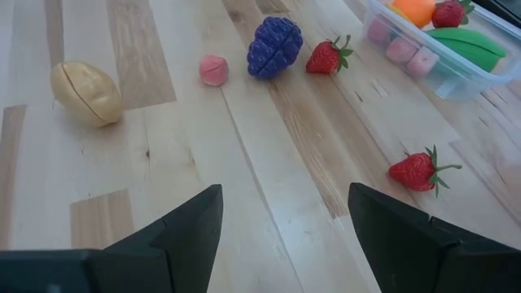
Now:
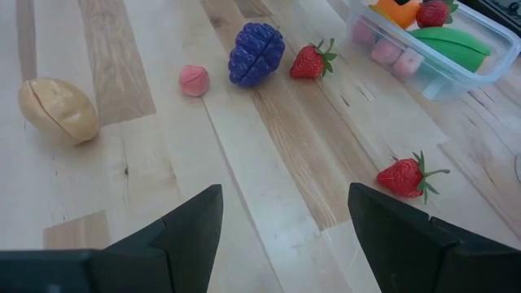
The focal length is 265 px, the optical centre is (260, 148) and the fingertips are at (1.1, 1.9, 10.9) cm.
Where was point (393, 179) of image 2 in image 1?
[405, 173]
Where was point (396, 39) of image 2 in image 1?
[411, 38]
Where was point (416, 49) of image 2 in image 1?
[431, 48]
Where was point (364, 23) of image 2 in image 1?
[380, 21]
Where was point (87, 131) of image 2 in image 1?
[112, 114]
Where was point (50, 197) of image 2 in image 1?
[77, 174]
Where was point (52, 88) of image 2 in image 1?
[83, 71]
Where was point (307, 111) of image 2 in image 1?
[321, 104]
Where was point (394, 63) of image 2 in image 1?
[408, 62]
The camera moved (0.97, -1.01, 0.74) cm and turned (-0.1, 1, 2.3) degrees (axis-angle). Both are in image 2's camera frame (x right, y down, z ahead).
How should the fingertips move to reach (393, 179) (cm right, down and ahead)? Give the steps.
Same point in image 1: (405, 173)
Lens distortion: small, but the point shifts too little to triangulate reliably
Depth ≈ 21.6 cm
Right of the camera = (x − centre x) × depth / focal length = (393 − 260) × 21.6 / 265 = 10.8 cm
Down from the camera = (y − centre y) × depth / focal length = (179 − 148) × 21.6 / 265 = 2.5 cm
Offset = (right, down, depth) − fingertips = (10.8, 2.5, 21.6) − (1.1, 1.9, 10.9) = (9.7, 0.6, 10.7) cm
Between the fingers? no
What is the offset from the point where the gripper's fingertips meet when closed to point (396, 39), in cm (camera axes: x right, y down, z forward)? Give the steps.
Same point in image 1: (411, 38)
Lens distortion: small
With the camera's turn undone = (411, 38) rotated by (0.1, -1, -2.3) degrees = (401, 33)
Shift in y = 33 − 39 = -6 px, too small to triangulate
Depth ≈ 27.4 cm
Right of the camera = (x − centre x) × depth / focal length = (396 − 260) × 27.4 / 265 = 14.1 cm
Down from the camera = (y − centre y) × depth / focal length = (39 − 148) × 27.4 / 265 = -11.3 cm
Offset = (right, down, depth) − fingertips = (14.1, -11.3, 27.4) − (1.1, 1.9, 10.9) = (13.0, -13.2, 16.5) cm
Between the fingers? no
